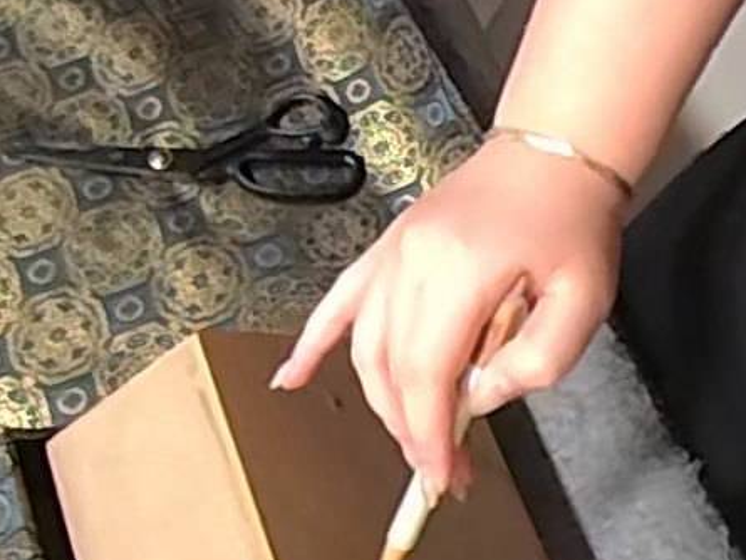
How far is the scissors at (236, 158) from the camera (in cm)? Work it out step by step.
Edge pixels: (11, 152), (360, 154)
Real span parallel to the image plane ~ 24.1 cm
Span in the image = sqrt((360 - 11)**2 + (154 - 152)**2) = 349 px
Focal length ~ 1070 px
Distance = focal length * real span / span in the image = 1070 * 24.1 / 349 = 73.9 cm
